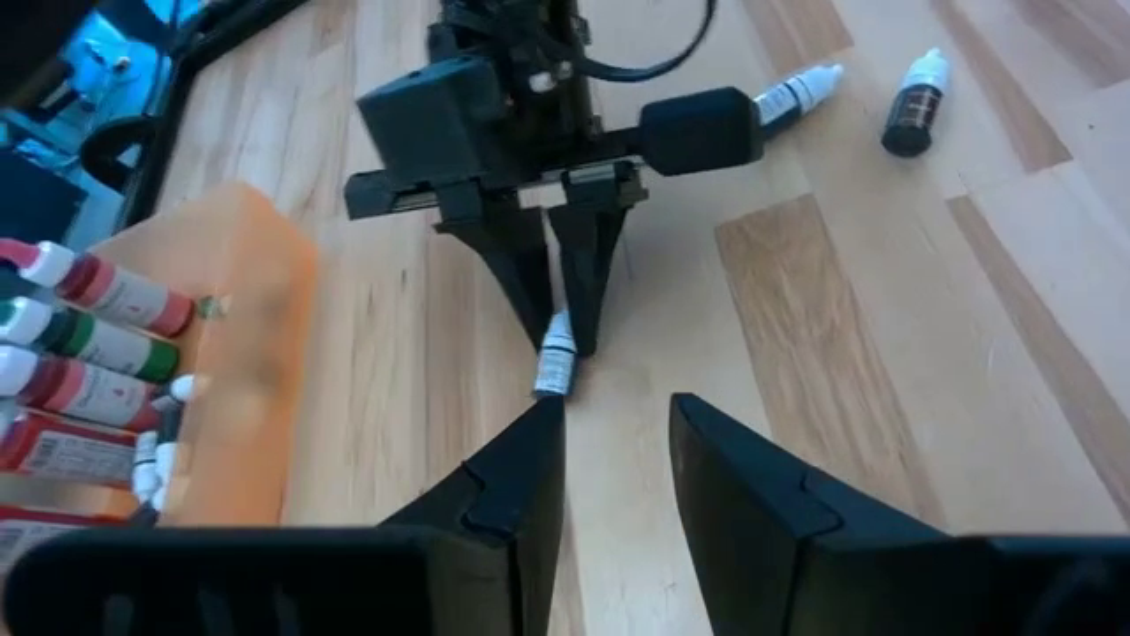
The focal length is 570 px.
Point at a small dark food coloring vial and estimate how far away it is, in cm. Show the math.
Position in the image: (908, 138)
Endpoints: (901, 157), (934, 48)
Apparent span = √((934 − 901)² + (157 − 48)²) = 114 px
Physical span ≈ 5.0 cm
Depth = focal length × physical span / apparent span = 570 × 5.0 / 114 = 25.0 cm
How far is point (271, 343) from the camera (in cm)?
33.8
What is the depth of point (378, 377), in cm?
32.5
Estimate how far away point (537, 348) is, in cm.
27.5
